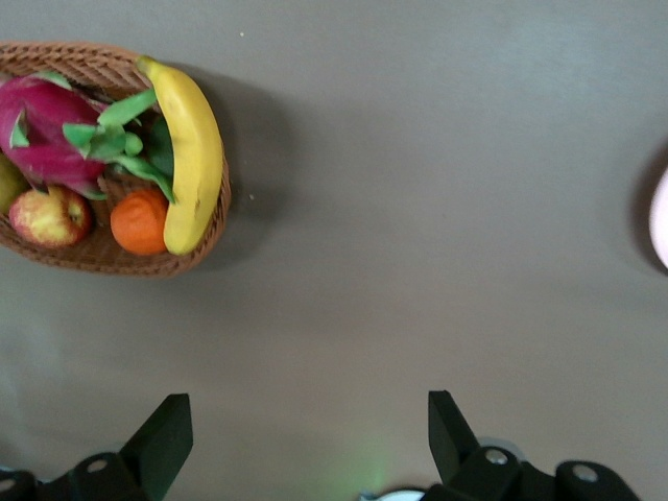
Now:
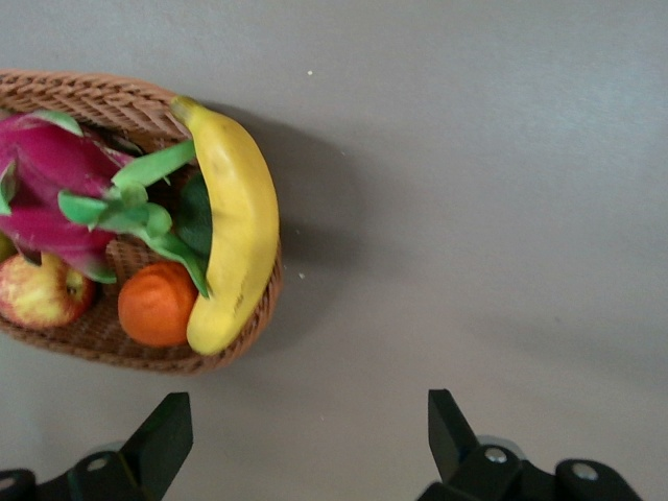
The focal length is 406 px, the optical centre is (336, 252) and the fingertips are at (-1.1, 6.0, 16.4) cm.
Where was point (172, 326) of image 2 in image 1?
[153, 234]
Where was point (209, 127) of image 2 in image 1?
[163, 77]
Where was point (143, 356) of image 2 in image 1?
[133, 265]
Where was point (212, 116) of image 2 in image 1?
[165, 68]
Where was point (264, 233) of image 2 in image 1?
[210, 152]
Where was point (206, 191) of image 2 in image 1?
[166, 125]
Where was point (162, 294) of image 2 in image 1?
[143, 211]
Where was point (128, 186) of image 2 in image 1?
[110, 123]
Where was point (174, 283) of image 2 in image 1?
[151, 202]
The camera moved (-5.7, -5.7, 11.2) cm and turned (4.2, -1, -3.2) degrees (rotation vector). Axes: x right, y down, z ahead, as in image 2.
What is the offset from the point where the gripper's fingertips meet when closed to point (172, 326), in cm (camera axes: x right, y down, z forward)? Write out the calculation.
Same point in image 1: (153, 234)
Lens distortion: small
With the camera's turn undone = (153, 234) rotated by (-4.2, 1, 3.2) degrees = (162, 254)
Shift in y = 254 − 326 = -72 px
Pixels from centre = 254 − 252 = 2 px
Depth = (focal length × move down − pixels from centre × move ahead) ÷ shift = (406 × (-5.7) − 2 × 11.2) ÷ (-72) = (-2314.2 − 22.4) ÷ (-72) = -2336.6 ÷ (-72) = 32.5 cm
Right of the camera = (x − centre x) × depth ÷ focal length = (172 − 336) × 32.5 ÷ 406 = -13.1 cm
Down from the camera = (y − centre y) × depth ÷ focal length = (326 − 252) × 32.5 ÷ 406 = 5.9 cm
From the fingertips = (right, down, depth) − fingertips = (-13.1, 5.9, 32.5) − (-1.1, 6.0, 16.4) = (-12.0, -0.1, 16.1) cm
Would the fingertips close on that exact spot? no
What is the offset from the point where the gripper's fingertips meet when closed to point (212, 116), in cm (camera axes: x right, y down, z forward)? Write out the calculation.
Same point in image 1: (165, 68)
Lens distortion: small, but the shift is too small to rely on once the turn is undone
Depth ≈ 25.0 cm
Right of the camera = (x − centre x) × depth ÷ focal length = (212 − 336) × 25.0 ÷ 406 = -7.6 cm
Down from the camera = (y − centre y) × depth ÷ focal length = (116 − 252) × 25.0 ÷ 406 = -8.4 cm
From the fingertips = (right, down, depth) − fingertips = (-7.6, -8.4, 25.0) − (-1.1, 6.0, 16.4) = (-6.5, -14.4, 8.6) cm
Would the fingertips close on that exact spot? no
